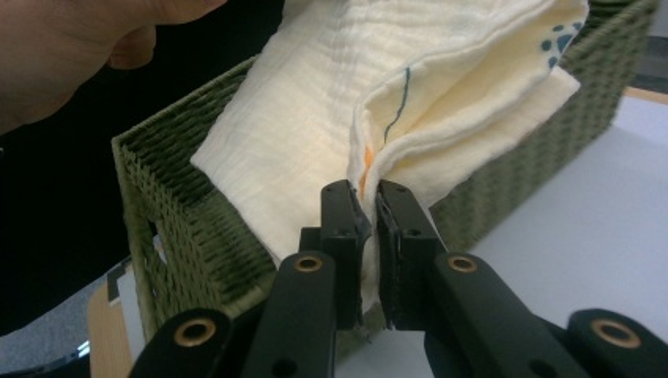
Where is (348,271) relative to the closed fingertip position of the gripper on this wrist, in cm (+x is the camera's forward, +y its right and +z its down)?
(-3.3, -0.5, 1.3)

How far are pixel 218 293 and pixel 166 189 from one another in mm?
140

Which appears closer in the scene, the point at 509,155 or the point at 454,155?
the point at 454,155

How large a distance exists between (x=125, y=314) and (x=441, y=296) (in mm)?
371

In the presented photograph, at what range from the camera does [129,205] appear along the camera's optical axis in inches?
9.09

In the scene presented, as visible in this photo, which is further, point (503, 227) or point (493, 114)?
point (503, 227)

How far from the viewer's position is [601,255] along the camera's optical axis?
0.769ft

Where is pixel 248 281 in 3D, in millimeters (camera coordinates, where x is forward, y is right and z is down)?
(302, -75, 82)

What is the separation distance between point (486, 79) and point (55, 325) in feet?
5.455

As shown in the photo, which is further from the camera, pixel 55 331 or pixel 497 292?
pixel 55 331

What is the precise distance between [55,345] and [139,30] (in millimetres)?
1498

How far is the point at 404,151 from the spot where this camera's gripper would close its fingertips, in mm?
26

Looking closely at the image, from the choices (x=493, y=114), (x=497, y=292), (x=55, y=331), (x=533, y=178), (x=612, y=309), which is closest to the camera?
(x=497, y=292)

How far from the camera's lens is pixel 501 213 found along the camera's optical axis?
0.865ft

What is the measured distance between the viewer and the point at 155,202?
30.4cm

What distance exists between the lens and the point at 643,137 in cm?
29.1

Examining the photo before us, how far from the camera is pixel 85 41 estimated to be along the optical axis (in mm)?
148

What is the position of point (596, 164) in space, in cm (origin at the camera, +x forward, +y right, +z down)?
(28.6, 22.1, -2.0)

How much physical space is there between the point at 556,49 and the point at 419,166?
0.231 ft

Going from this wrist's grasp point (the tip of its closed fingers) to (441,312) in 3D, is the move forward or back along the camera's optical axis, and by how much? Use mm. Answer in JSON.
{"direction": "back", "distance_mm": 48}

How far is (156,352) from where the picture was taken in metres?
0.052

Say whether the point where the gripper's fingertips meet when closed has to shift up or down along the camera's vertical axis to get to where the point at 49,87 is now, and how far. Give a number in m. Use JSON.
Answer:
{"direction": "up", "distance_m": 0.054}

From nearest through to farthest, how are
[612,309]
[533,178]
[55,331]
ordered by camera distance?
1. [612,309]
2. [533,178]
3. [55,331]

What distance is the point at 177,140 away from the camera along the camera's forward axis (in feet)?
1.155

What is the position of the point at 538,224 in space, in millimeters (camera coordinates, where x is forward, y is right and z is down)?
(263, 158, 28)

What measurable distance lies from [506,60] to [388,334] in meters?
0.186

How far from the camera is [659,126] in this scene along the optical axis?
294mm
